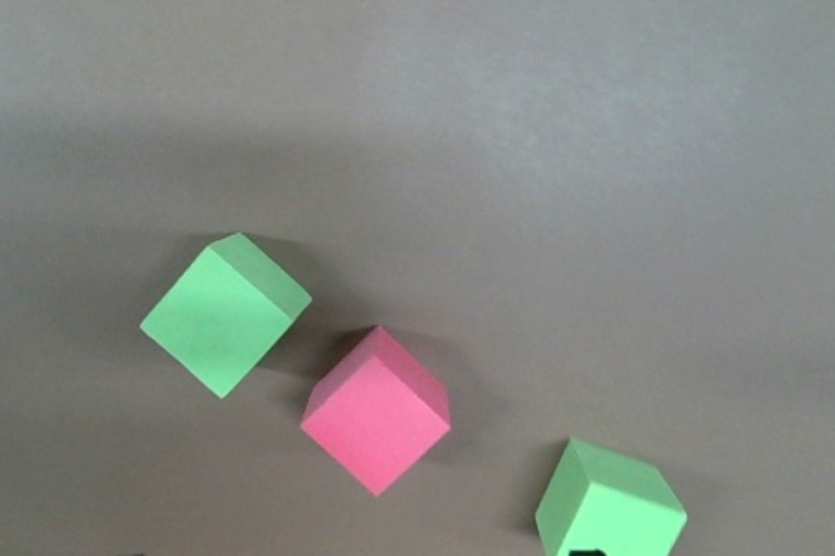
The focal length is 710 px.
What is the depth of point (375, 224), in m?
0.419
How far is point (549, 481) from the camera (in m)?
0.459
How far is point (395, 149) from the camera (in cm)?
40.8
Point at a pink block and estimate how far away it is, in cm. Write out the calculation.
Position in the image: (377, 411)
Edge pixels: (334, 368), (421, 455)
Size in the image = √((421 - 334)² + (455 - 368)²) = 123 px
True size ≈ 6.8 cm
Depth = focal length × true size / size in the image = 710 × 6.8 / 123 = 39.3 cm
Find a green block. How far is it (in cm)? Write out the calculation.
Position in the image: (233, 301)
Edge pixels: (181, 362), (271, 260)
Size in the image = √((271 - 181)² + (362 - 260)²) = 136 px
True size ≈ 7.6 cm
Depth = focal length × true size / size in the image = 710 × 7.6 / 136 = 39.7 cm
